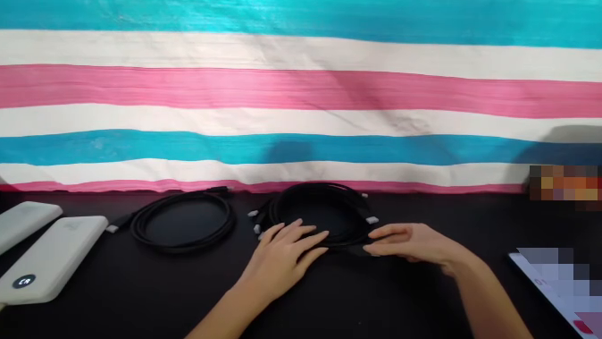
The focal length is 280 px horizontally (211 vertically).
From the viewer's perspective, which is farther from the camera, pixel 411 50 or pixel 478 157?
pixel 478 157

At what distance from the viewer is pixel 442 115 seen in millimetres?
447

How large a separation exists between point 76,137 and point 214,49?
29.9cm

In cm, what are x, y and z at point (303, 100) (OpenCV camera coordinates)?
(0.3, -13.2, 39.5)

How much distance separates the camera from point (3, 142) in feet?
1.42

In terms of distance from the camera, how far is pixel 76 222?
1.374 feet

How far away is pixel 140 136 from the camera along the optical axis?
436 millimetres

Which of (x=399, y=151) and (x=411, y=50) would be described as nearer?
(x=411, y=50)

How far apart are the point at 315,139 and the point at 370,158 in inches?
4.39

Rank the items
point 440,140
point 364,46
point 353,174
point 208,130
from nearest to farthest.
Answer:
point 364,46 → point 208,130 → point 440,140 → point 353,174

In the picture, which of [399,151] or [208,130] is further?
[399,151]

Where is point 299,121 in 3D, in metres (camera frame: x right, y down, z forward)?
(-0.002, -0.095, 0.416)

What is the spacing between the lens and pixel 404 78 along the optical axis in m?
0.39

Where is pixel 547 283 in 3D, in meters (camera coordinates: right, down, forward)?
(0.297, 0.179, 0.371)

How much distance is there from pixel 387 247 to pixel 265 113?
0.29 meters

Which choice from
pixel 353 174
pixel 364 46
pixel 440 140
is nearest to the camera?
pixel 364 46

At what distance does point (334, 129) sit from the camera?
16.78 inches

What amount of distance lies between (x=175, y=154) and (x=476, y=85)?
0.48 metres

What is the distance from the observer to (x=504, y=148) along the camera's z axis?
47.8cm

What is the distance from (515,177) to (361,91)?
391mm

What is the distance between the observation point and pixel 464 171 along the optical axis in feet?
1.71

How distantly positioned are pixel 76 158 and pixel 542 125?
2.508 feet

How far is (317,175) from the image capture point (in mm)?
526
